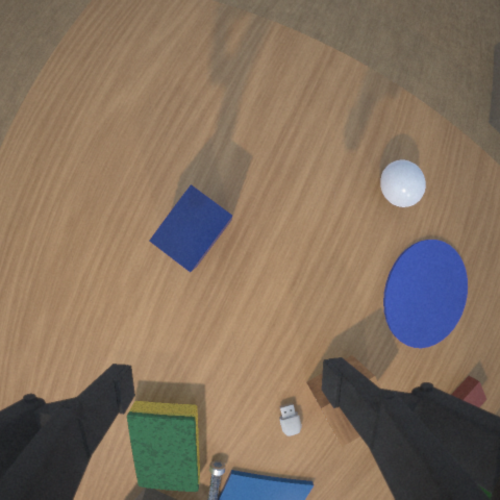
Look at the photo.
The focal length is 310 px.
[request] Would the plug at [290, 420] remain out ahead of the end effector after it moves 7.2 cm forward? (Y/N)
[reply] Y
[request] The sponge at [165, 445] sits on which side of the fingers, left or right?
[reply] left
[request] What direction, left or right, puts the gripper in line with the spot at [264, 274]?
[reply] right
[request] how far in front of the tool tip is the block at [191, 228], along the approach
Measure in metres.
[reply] 0.078 m
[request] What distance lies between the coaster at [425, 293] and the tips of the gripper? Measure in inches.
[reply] 8.8 in
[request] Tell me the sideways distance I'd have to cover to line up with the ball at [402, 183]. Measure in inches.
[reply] 5.4 in right
